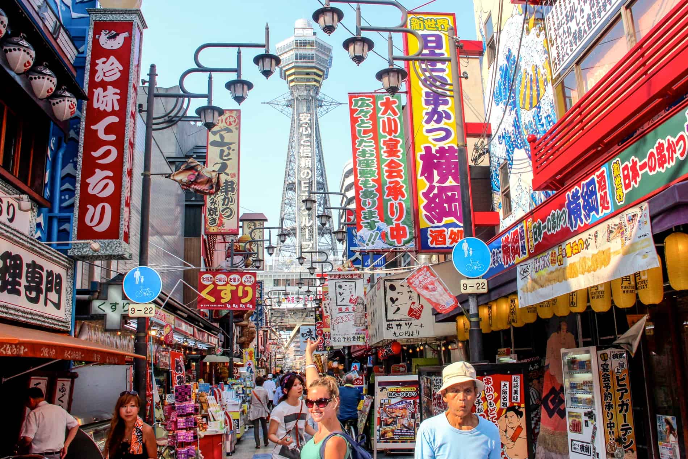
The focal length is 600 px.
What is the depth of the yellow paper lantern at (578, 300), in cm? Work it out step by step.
Opposite edges: (579, 289), (579, 312)
Real size ≈ 30.0 cm
Size in pixels = 312 − 289 = 23 px
Depth = focal length × real size ÷ size in pixels = 600 × 30.0 ÷ 23 = 782.6 cm
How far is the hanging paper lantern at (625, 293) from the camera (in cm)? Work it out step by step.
Opposite edges: (623, 276), (623, 308)
Real size ≈ 36.3 cm
Size in pixels = 308 − 276 = 32 px
Depth = focal length × real size ÷ size in pixels = 600 × 36.3 ÷ 32 = 680.6 cm
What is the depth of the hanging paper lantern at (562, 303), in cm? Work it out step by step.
Opposite edges: (561, 295), (561, 316)
Real size ≈ 30.0 cm
Size in pixels = 316 − 295 = 21 px
Depth = focal length × real size ÷ size in pixels = 600 × 30.0 ÷ 21 = 857.1 cm
